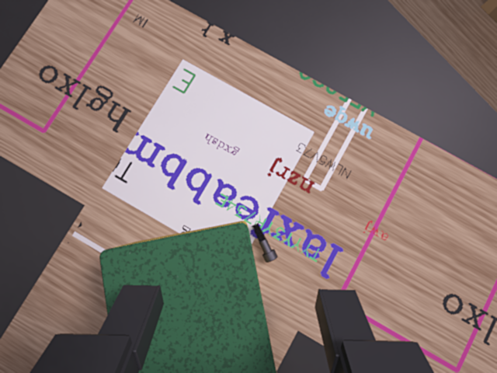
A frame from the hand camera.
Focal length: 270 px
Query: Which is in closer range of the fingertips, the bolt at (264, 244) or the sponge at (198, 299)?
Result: sponge
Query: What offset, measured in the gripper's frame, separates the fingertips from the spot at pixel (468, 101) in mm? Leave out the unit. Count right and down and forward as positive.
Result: +139, -56, +100
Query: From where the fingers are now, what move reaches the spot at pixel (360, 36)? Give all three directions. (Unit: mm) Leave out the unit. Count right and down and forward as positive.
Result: +73, -91, +122
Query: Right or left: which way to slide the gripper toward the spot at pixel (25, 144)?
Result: left
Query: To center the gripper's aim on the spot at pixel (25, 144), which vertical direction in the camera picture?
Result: up
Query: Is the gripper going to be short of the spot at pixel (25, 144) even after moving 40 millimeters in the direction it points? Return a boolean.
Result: true
